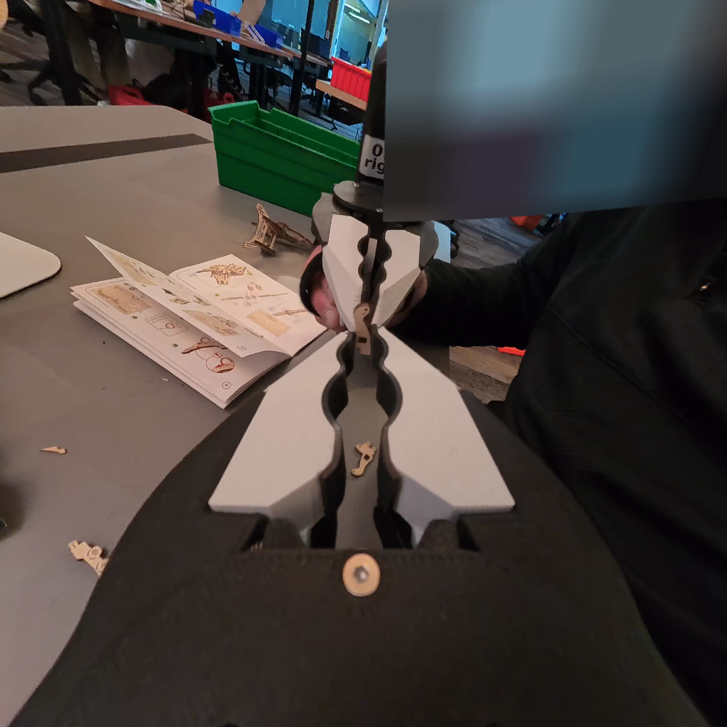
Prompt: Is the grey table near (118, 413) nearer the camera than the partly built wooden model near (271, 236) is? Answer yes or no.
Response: yes

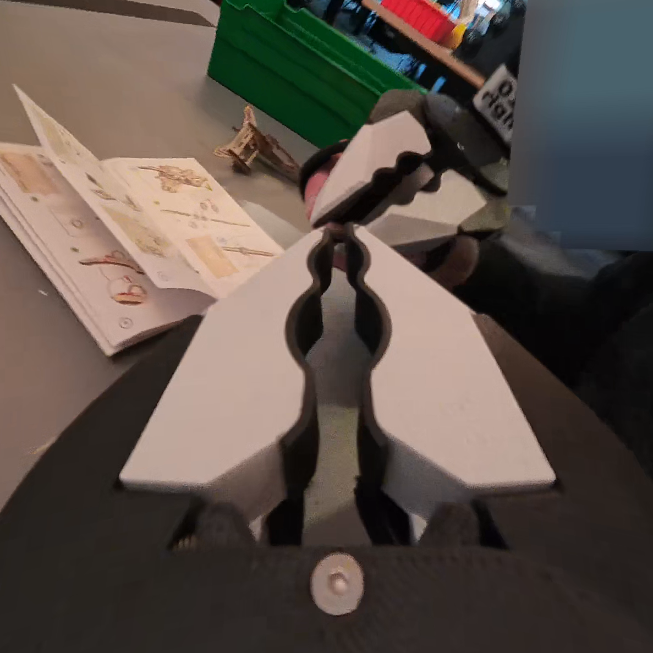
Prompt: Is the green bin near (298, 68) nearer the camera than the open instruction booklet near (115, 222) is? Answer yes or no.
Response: no

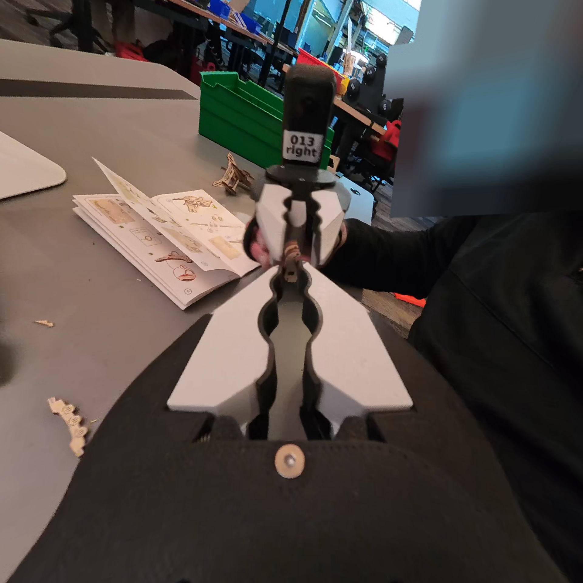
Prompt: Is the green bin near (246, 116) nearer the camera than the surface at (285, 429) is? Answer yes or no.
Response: no

